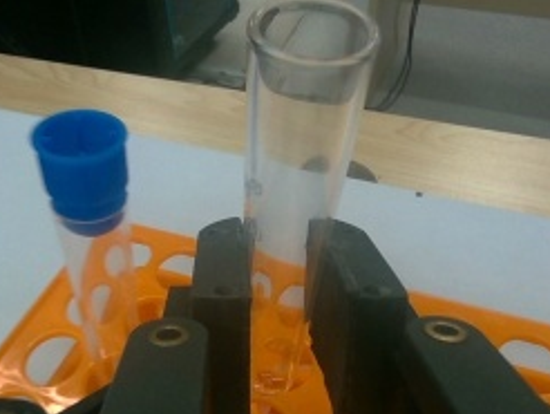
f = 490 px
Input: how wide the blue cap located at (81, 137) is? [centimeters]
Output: Best guess: 1.4cm.
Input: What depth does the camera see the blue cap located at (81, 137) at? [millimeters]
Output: The camera is 87mm from the blue cap located at (81, 137).
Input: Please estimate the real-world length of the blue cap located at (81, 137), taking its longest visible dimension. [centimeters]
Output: About 2.0cm, I think.
